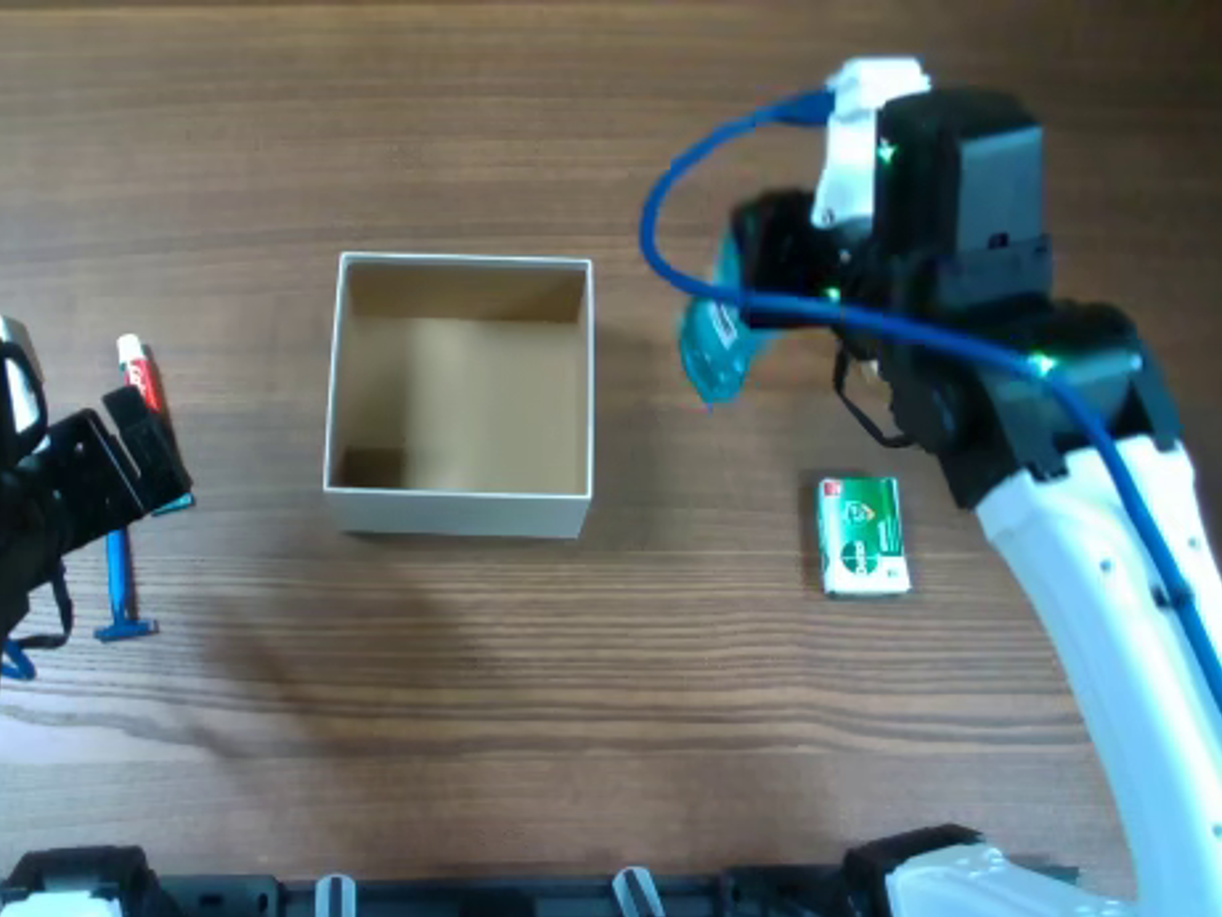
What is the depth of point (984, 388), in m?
0.450
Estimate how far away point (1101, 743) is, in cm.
44.7
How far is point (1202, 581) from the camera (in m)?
0.427
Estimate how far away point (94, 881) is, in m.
0.675
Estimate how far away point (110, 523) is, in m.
0.645
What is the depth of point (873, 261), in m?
0.555
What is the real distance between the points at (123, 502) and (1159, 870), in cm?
49.2
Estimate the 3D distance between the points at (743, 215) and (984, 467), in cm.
25.5
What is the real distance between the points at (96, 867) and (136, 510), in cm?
21.4
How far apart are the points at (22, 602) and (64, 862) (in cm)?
24.6
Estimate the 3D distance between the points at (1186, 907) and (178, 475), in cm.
49.2
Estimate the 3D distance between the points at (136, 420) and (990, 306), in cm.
42.7
